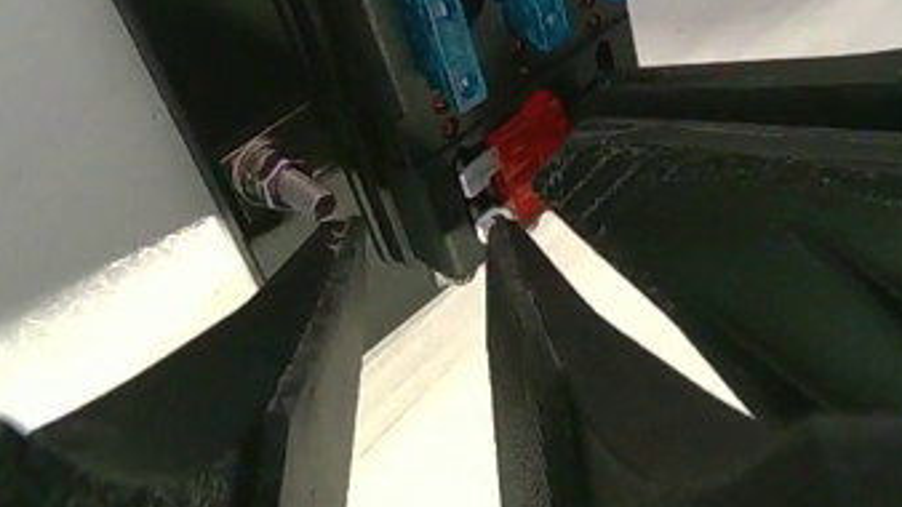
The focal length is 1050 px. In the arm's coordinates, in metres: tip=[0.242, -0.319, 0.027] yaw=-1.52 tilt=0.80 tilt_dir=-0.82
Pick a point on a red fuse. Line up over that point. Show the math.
Red fuse: at (535, 134)
Where the gripper would land: (376, 227)
Gap right in the picture ≈ 0.023 m
Gap up in the picture ≈ 0.011 m
Picture right, in the arm's axes = (cos(yaw), sin(yaw)) = (cos(-1.52), sin(-1.52)) = (0.051, -0.999)
Picture up, in the arm's axes = (-sin(yaw), cos(yaw)) = (0.999, 0.051)
Move = gap right × picture right + gap up × picture up = 0.023 × (0.051, -0.999) + 0.011 × (0.999, 0.051) = (0.012, -0.022) m
Target = tip + move = (0.242, -0.319) + (0.012, -0.022) = (0.254, -0.341) m
Length of the move = √(0.012² + (-0.022)²) = 0.025 m
Lined up before the move (within 0.02 m)? 0.025 ≥ 0.02, so no
